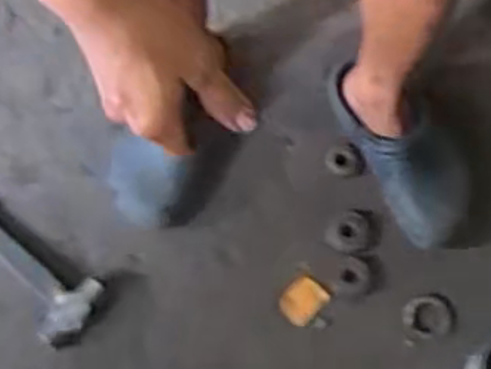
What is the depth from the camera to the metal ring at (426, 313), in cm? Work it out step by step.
Opposite edges: (401, 316), (456, 316)
Physical size across the view ≈ 6.5 cm
Apparent size = 456 - 401 = 55 px
Focal length ≈ 820 px
Distance from the camera = focal length · physical size / apparent size = 820 · 6.5 / 55 = 96.9 cm
